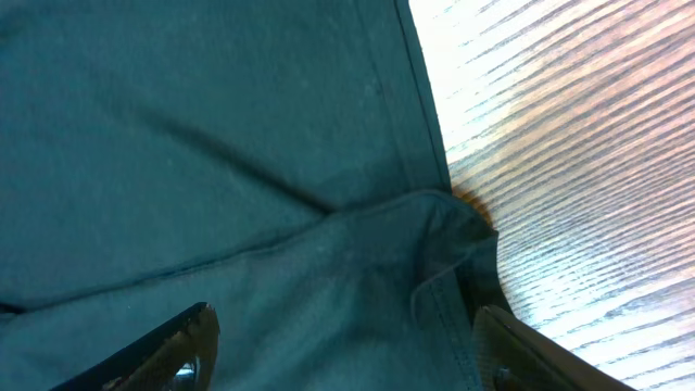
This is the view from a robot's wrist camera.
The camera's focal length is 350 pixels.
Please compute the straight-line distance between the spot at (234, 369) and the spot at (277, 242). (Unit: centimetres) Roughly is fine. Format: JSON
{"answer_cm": 11}
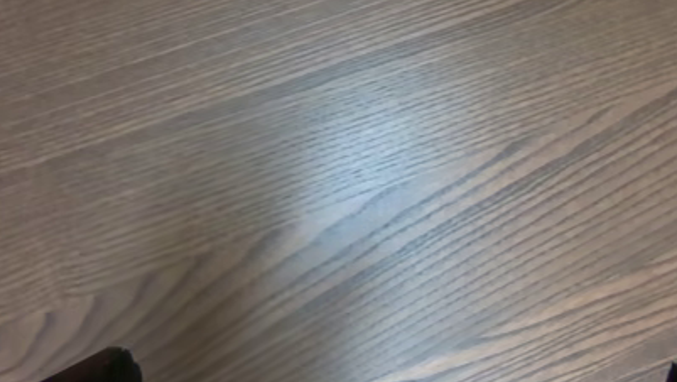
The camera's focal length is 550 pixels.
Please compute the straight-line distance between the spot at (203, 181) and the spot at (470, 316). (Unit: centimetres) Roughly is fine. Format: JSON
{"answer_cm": 20}
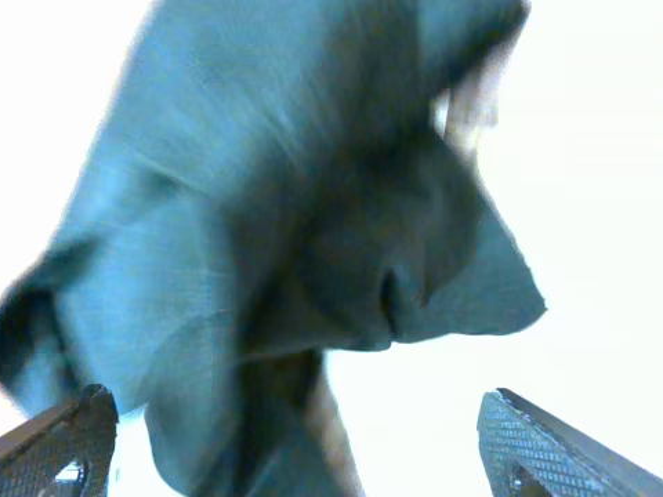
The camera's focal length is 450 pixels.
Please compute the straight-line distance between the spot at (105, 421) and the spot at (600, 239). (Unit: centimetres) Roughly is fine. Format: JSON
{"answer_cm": 20}
